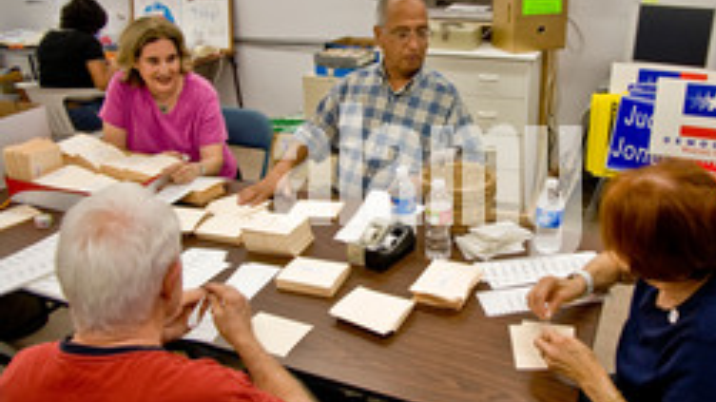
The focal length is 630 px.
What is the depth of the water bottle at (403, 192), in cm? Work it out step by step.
Endpoints: (400, 163), (405, 224)
Physical size ≈ 18.4 cm
Apparent size = √((405 - 400)² + (224 - 163)²) = 61 px
Distance from the camera = focal length · physical size / apparent size = 630 · 18.4 / 61 = 190.0 cm
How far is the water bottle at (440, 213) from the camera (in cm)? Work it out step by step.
Endpoints: (438, 176), (438, 259)
Physical size ≈ 22.5 cm
Apparent size = 259 - 176 = 83 px
Distance from the camera = focal length · physical size / apparent size = 630 · 22.5 / 83 = 170.8 cm
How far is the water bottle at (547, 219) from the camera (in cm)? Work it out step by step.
Endpoints: (552, 176), (545, 254)
Physical size ≈ 21.3 cm
Apparent size = √((552 - 545)² + (254 - 176)²) = 78 px
Distance from the camera = focal length · physical size / apparent size = 630 · 21.3 / 78 = 172.0 cm
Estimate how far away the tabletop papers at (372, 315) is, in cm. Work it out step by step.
Endpoints: (335, 303), (406, 321)
Physical size ≈ 16.7 cm
Apparent size = √((406 - 335)² + (321 - 303)²) = 73 px
Distance from the camera = focal length · physical size / apparent size = 630 · 16.7 / 73 = 144.1 cm
